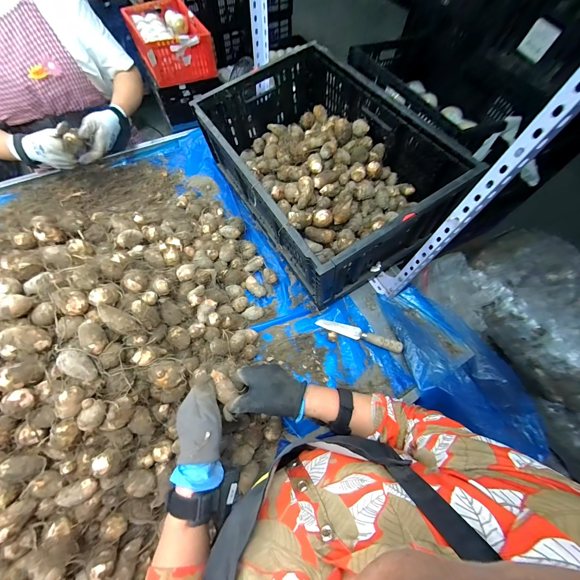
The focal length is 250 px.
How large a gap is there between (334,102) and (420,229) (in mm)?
500

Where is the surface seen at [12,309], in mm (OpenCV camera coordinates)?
(-415, 29, 376)

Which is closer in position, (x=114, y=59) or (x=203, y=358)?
(x=203, y=358)

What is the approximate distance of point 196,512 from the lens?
316 millimetres

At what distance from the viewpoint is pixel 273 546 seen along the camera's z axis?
0.728ft

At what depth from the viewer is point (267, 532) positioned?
0.237 meters

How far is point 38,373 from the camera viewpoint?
37.6cm

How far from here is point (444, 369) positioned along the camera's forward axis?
0.550 m

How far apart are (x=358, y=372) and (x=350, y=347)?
0.201 feet

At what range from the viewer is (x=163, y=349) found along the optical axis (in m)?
0.465

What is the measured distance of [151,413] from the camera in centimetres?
44.6

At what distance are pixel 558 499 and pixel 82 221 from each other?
0.843m

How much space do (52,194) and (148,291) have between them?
650mm

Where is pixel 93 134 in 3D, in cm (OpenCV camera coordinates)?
(-52.7, -41.7, 67.4)

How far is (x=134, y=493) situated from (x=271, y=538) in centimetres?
30.8

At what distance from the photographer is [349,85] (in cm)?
69.6

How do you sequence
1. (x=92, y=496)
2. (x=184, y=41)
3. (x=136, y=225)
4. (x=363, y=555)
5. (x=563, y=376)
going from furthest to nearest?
(x=184, y=41), (x=563, y=376), (x=136, y=225), (x=92, y=496), (x=363, y=555)

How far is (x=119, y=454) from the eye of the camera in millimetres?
388

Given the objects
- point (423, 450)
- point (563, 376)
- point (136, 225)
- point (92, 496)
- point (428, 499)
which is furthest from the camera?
point (563, 376)

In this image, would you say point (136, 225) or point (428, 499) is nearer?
point (428, 499)

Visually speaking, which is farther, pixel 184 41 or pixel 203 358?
pixel 184 41

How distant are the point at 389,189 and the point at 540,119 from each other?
0.357 metres

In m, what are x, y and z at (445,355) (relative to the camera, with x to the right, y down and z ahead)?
(0.354, 0.149, 0.572)
